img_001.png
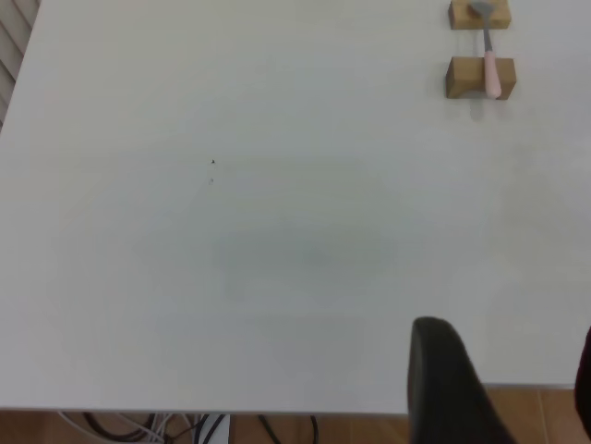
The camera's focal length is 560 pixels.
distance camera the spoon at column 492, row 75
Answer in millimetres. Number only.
536
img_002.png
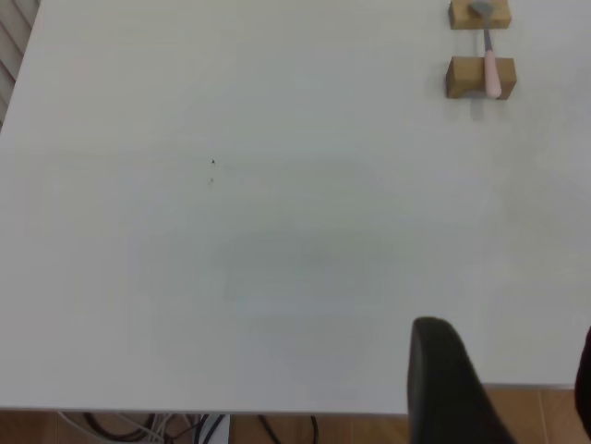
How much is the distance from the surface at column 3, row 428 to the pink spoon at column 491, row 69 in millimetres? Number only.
1189
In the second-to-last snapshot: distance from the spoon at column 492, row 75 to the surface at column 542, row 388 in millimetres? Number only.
283
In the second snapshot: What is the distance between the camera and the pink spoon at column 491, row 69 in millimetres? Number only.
540
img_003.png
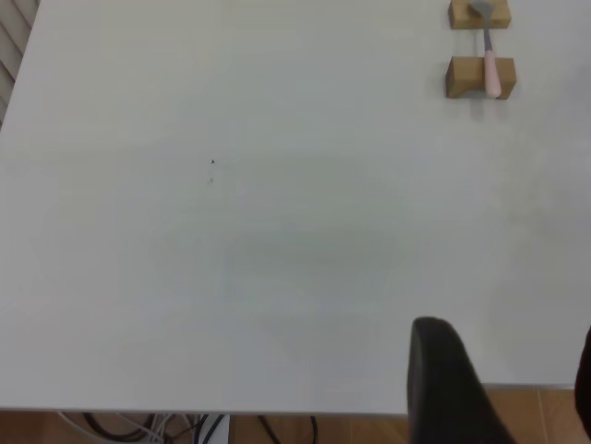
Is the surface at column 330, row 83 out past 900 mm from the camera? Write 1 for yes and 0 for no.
0
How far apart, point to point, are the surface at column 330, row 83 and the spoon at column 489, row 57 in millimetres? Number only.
155
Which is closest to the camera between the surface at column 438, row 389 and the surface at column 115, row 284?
surface at column 438, row 389
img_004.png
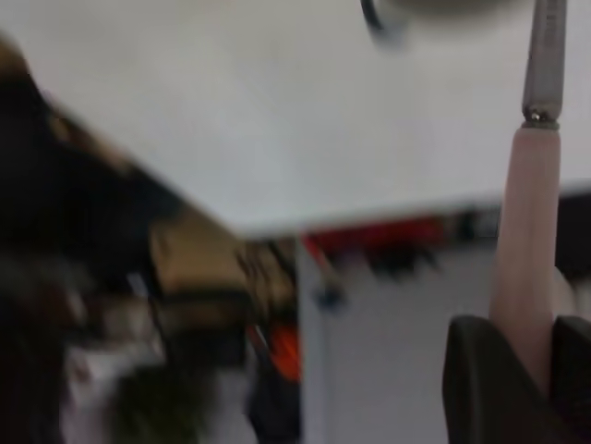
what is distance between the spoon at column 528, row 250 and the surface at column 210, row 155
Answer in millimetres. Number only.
485
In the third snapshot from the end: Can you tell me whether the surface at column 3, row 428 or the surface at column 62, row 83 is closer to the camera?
surface at column 62, row 83
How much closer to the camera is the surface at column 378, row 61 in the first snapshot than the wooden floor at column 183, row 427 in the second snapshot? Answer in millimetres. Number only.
569
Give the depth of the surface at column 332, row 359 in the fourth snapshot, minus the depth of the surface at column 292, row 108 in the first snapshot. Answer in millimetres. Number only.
944
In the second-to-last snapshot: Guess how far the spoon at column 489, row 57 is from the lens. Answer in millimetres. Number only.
547
